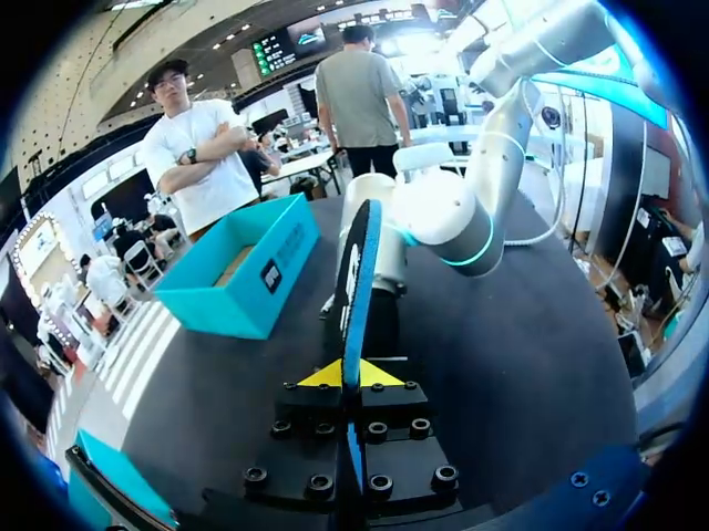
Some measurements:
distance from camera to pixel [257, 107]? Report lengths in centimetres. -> 531.9 centimetres
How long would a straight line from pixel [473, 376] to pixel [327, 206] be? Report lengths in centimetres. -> 73.8 centimetres
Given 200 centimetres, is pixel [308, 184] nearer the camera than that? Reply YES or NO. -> NO
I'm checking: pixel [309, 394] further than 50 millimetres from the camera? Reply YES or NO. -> YES
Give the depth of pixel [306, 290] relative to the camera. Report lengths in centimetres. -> 49.7 centimetres
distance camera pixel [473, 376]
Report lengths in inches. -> 10.4 inches
